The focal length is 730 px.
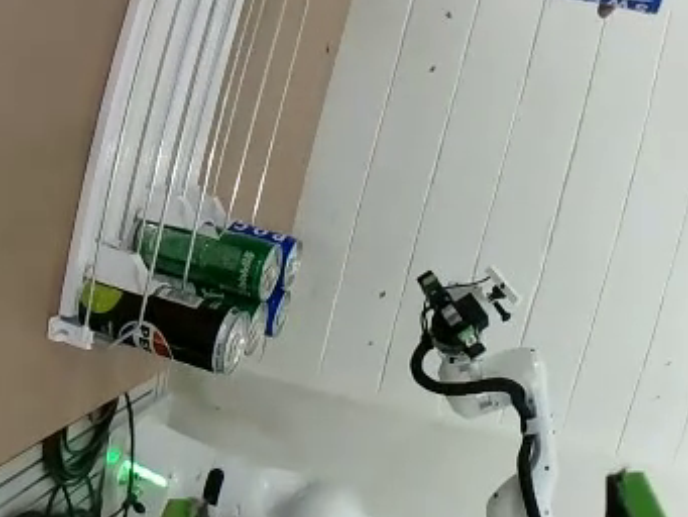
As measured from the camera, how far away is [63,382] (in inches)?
23.99

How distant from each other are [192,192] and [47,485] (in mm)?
460

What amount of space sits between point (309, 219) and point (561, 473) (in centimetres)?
112.3

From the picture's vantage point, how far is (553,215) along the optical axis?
7.017 ft

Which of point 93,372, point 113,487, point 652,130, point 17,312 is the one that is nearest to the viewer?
point 17,312

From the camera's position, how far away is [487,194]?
2.162 metres

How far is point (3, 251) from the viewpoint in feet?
1.572

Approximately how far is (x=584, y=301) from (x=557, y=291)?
8.8 cm

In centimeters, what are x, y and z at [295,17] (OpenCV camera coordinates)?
(-6.9, -32.2, 94.4)

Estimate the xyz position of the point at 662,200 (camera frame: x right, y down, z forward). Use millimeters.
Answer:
(973, -181, 2088)

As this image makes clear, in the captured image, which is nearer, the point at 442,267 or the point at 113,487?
the point at 113,487

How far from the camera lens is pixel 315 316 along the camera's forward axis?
7.393ft

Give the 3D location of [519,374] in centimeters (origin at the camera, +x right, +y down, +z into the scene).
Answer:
(28.9, 19.3, 117.6)

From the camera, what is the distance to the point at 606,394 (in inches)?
84.14

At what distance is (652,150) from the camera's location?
6.840ft

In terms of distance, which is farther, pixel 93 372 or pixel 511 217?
pixel 511 217

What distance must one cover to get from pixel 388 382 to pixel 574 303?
2.039 ft

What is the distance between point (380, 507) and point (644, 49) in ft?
5.514

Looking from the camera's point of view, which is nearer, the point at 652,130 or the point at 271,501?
the point at 271,501

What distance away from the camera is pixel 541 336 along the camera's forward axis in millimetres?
2162

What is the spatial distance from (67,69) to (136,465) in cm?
75.1

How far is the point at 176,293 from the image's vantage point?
0.582m

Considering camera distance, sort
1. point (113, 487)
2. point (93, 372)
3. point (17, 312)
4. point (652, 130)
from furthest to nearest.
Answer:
point (652, 130) → point (113, 487) → point (93, 372) → point (17, 312)
